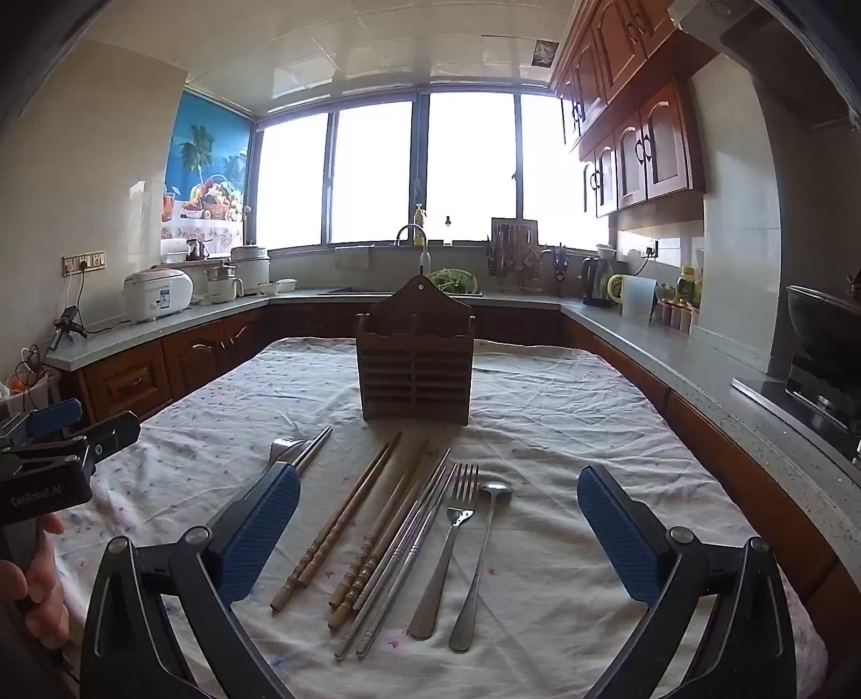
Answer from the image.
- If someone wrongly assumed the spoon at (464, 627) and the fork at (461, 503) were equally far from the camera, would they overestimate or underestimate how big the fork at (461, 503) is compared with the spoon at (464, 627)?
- underestimate
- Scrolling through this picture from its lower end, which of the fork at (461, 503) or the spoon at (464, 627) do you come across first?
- the spoon
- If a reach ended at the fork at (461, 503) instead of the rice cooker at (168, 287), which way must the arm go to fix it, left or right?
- left
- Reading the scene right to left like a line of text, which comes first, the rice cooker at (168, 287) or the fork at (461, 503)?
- the fork
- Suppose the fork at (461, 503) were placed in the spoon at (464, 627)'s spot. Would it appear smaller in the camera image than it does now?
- no
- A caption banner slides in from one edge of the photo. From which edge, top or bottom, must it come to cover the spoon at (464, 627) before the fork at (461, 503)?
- bottom
